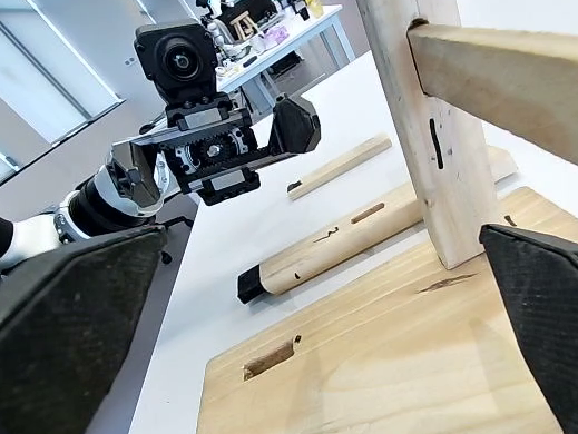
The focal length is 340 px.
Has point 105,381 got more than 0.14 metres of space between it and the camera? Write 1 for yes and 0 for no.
0
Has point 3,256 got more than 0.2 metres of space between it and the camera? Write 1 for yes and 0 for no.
1
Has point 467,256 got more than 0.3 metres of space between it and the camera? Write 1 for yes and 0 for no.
0
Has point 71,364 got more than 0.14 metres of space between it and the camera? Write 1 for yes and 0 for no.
0
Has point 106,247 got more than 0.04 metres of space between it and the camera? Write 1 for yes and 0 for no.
1
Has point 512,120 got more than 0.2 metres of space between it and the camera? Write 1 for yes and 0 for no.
0
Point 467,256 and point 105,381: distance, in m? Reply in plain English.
Going straight from point 467,256 to point 105,381 covers 0.175 metres.
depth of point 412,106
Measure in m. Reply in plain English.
Point 412,106 sits 0.147 metres from the camera.
